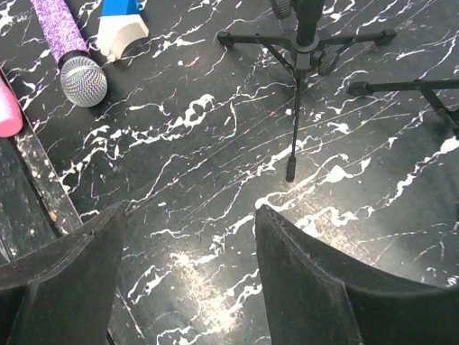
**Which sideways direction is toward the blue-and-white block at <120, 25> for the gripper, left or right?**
left

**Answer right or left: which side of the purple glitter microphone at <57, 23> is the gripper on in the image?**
right

